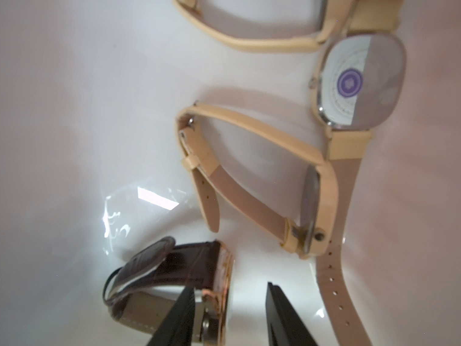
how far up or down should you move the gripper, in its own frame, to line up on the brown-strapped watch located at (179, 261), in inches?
up: 0.7 inches
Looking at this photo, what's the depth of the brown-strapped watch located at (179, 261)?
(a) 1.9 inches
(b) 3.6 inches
b
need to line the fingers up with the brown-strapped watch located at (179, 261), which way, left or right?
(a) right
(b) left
b
